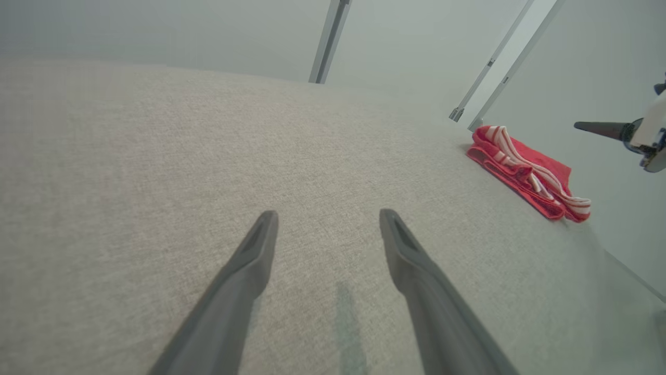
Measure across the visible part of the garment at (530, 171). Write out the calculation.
Physical span ≈ 17.7 cm
Edge pixels: (476, 129), (588, 216)
Span in the image = √((588 − 476)² + (216 − 129)²) = 142 px
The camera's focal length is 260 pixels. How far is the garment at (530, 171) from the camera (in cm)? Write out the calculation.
Distance = focal length × physical span ÷ span in the image = 260 × 17.7 ÷ 142 = 32.4 cm
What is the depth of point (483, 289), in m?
0.171
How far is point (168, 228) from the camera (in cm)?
11.8
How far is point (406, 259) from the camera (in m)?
0.076
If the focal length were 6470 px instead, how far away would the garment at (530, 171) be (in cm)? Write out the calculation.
Distance = focal length × physical span ÷ span in the image = 6470 × 17.7 ÷ 142 = 806.5 cm
